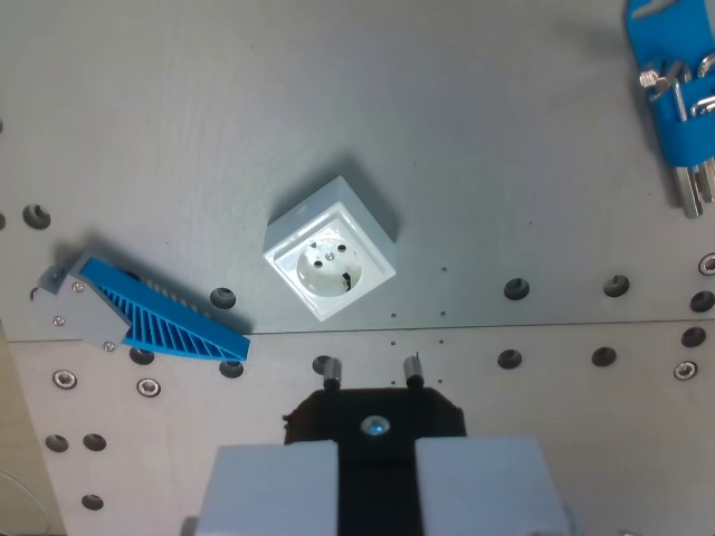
Operator: Measure how far the grey bracket at x=88, y=314 and the white socket at x=331, y=249 are from each other.
Robot: 16.4 centimeters
Operator: Where along the depth axis is the white socket at x=331, y=249, counting from the camera?
Robot: 42.8 centimeters
Operator: Taking depth into account, what's the distance between the surface at x=231, y=249 and the surface at x=375, y=178?
Robot: 11.1 centimeters
Operator: Checking: how far is the grey bracket at x=88, y=314 from my camera right now?
Robot: 44.3 centimeters
Operator: Identify whichever of the surface at x=231, y=249 and the surface at x=699, y=111 lies farther from the camera.
Robot: the surface at x=231, y=249
Operator: Camera distance of the surface at x=525, y=418?
Robot: 54.0 centimeters
